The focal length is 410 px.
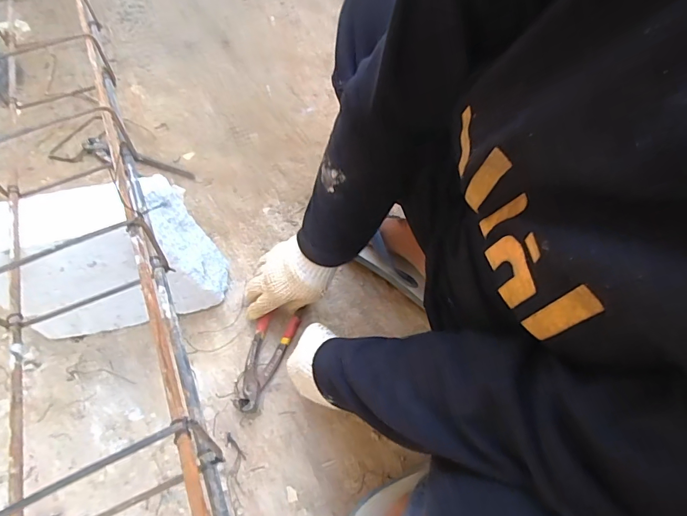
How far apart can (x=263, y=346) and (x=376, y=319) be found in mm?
162

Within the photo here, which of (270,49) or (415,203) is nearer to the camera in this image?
(415,203)

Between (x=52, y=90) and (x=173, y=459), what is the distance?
94.0 centimetres

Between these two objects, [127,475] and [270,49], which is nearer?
[127,475]

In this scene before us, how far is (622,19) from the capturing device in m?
0.16

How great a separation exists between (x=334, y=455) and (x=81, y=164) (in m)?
0.71

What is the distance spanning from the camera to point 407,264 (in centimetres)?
59.8

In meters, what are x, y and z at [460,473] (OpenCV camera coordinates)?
(0.072, 0.133, 0.251)

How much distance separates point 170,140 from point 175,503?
0.65m

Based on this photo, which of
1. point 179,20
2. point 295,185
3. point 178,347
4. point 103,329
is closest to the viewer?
point 178,347

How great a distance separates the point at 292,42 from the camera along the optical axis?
104.8 centimetres

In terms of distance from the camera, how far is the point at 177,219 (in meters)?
0.51

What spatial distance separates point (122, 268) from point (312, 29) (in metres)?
0.87

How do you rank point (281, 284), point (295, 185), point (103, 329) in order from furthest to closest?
point (295, 185) → point (103, 329) → point (281, 284)

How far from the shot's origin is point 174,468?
481 millimetres

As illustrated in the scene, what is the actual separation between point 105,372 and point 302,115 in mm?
603

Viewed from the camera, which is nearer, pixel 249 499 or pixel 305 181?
pixel 249 499

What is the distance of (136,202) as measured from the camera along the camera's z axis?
0.43 metres

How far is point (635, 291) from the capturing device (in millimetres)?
157

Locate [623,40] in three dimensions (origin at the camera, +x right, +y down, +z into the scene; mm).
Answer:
(105, -82, 152)

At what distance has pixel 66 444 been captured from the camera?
474mm

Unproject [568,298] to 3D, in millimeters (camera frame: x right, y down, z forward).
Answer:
(106, 19, 191)

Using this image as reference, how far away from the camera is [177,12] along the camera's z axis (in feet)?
3.83
